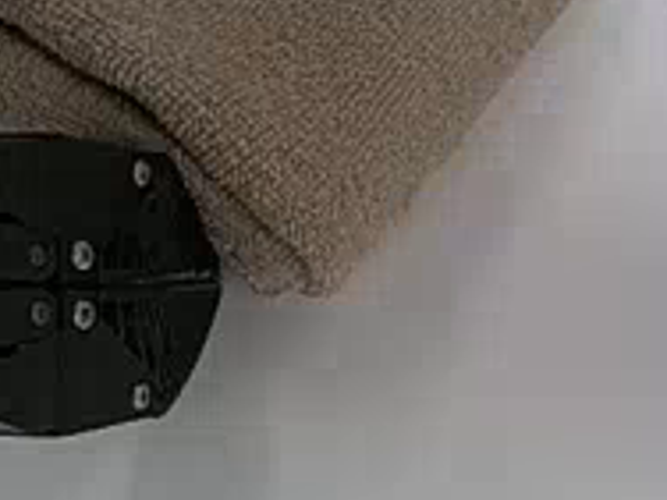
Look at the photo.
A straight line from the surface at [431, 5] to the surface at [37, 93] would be 101 millimetres long.
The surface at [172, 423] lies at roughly 201 millimetres from the camera.
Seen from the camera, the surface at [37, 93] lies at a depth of 197 millimetres.
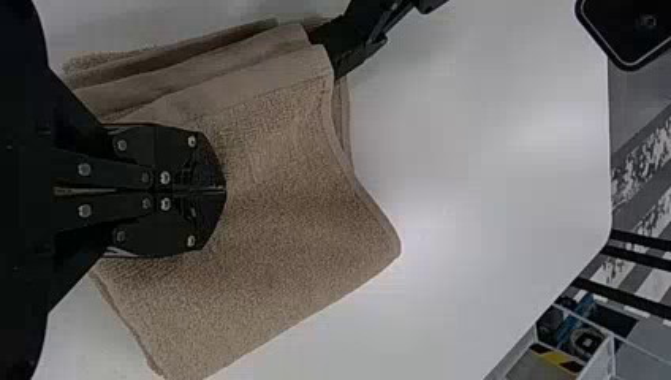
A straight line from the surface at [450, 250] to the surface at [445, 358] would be 138 millimetres long.
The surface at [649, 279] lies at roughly 3150 millimetres from the camera.
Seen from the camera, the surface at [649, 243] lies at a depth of 1569 millimetres.
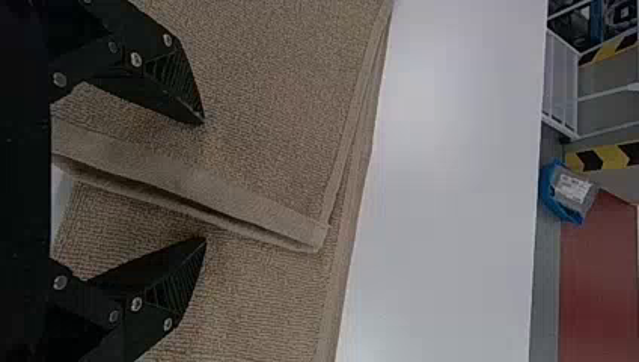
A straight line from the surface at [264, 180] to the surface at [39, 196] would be 120 millimetres long.
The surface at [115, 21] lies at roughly 120 millimetres from the camera.
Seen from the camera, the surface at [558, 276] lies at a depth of 1679 millimetres.
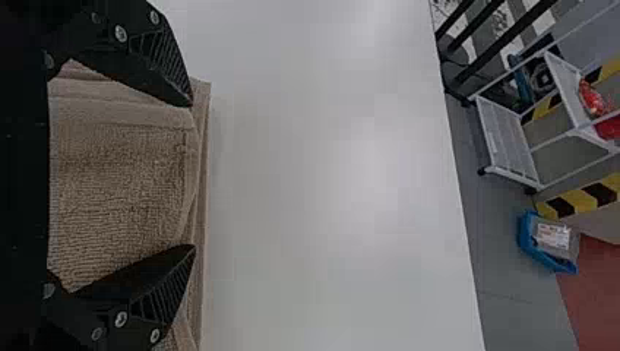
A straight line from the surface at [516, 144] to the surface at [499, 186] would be 324 millimetres long.
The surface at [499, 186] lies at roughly 1771 millimetres from the camera.
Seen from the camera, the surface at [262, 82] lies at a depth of 293 millimetres.
